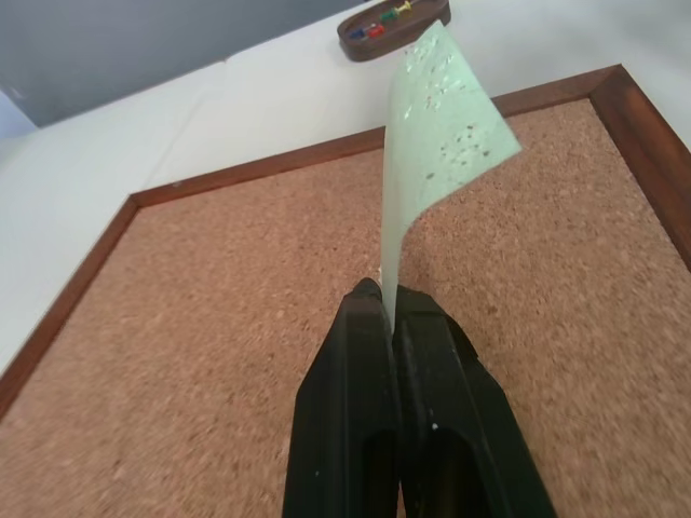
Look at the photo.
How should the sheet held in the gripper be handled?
It should be held gently but securely so that it does not crease, tear or slip.
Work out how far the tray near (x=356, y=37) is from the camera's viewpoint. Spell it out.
Thirty-five centimetres
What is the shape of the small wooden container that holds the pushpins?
Elongated with rounded ends
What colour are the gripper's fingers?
The gripper's fingers are black.
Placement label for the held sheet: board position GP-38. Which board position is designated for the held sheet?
The designated board position is GP-38.
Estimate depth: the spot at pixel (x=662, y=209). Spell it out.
Fourteen centimetres
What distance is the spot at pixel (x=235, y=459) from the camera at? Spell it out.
Thirteen centimetres
